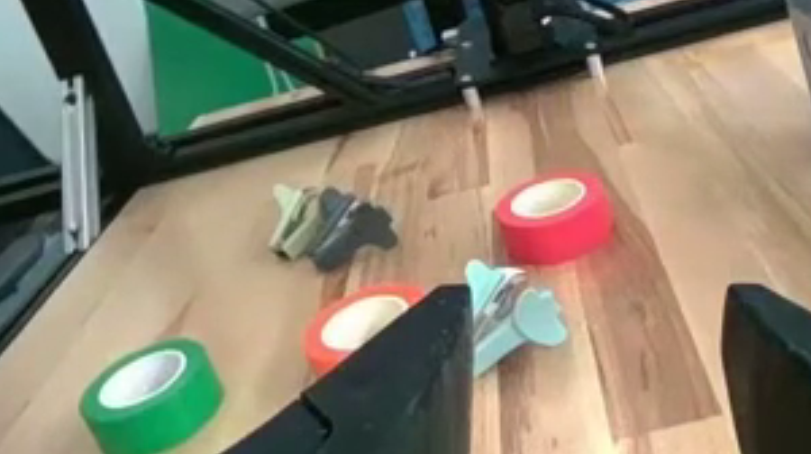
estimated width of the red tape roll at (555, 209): 6 cm.
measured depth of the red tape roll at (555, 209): 49 cm.
